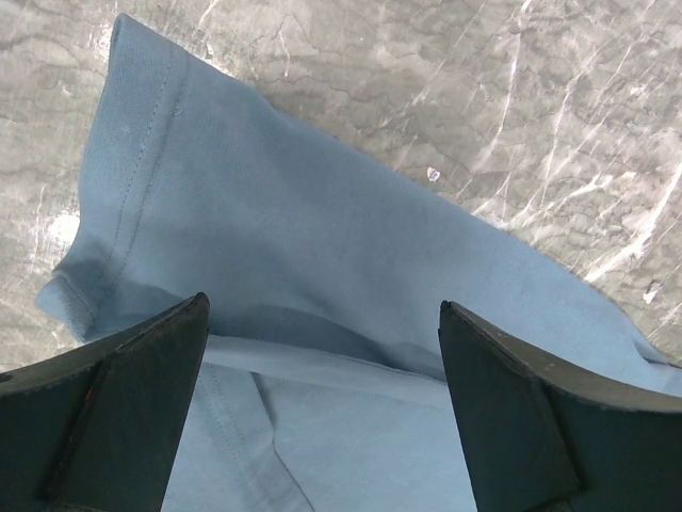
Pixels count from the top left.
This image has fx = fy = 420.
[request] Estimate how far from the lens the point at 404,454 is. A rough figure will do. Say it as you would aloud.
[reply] Twenty-six centimetres.
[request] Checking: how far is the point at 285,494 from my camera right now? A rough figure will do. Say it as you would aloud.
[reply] Twenty-five centimetres.
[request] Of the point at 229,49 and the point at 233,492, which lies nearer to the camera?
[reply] The point at 229,49.
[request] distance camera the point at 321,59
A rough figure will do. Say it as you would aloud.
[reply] Eighteen centimetres.
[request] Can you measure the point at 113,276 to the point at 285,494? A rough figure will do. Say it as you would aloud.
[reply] Sixteen centimetres.
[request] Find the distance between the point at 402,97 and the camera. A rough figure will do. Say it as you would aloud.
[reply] Nineteen centimetres.
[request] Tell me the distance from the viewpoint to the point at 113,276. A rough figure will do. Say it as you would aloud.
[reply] Seventeen centimetres.
